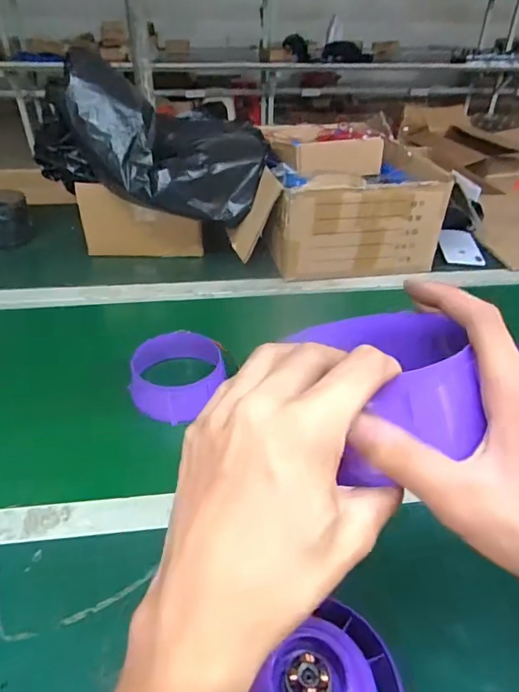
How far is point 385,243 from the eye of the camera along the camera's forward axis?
82.8 cm

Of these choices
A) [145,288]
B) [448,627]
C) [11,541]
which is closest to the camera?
[448,627]

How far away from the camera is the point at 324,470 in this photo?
0.585ft

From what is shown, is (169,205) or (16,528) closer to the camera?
(16,528)

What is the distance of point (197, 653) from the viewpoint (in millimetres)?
164

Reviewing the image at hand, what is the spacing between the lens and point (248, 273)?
0.91m

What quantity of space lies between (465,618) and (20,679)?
1.164 ft

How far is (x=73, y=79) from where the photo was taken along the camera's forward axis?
0.71 m

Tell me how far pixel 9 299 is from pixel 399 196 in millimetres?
677

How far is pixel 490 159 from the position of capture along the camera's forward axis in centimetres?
225.4

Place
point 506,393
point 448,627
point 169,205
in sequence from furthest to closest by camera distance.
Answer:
1. point 169,205
2. point 448,627
3. point 506,393

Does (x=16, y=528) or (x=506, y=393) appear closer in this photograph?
(x=506, y=393)

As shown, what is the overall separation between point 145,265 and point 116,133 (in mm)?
263

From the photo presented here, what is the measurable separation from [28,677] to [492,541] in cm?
35.8

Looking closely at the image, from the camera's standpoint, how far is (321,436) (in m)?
0.18

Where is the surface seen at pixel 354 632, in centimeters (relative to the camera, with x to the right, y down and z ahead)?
(7.2, 21.7, 36.3)

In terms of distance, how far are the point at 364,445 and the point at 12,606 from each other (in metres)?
0.37

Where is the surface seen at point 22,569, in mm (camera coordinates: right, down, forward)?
(-212, 200, 428)

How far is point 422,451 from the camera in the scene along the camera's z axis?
0.20m

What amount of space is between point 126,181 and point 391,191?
16.53 inches

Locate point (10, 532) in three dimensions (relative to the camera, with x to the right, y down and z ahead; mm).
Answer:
(-240, 180, 461)

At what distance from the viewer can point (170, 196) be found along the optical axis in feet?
2.48

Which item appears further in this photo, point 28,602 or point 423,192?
point 423,192
